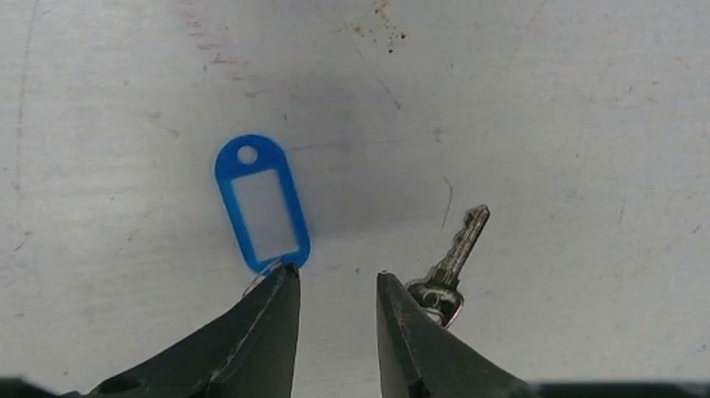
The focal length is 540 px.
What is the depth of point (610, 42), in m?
0.168
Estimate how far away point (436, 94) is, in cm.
16.5
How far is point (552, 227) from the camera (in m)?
0.194
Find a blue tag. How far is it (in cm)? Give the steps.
Position in the image: (252, 161)
Endpoints: (229, 215), (296, 192)
Span in pixels = sqrt((296 - 229)^2 + (215 - 192)^2) = 71 px
True span ≈ 2.2 cm
Depth = focal length * true span / span in pixels = 540 * 2.2 / 71 = 16.7 cm
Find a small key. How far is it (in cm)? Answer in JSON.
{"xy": [436, 295], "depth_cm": 19.7}
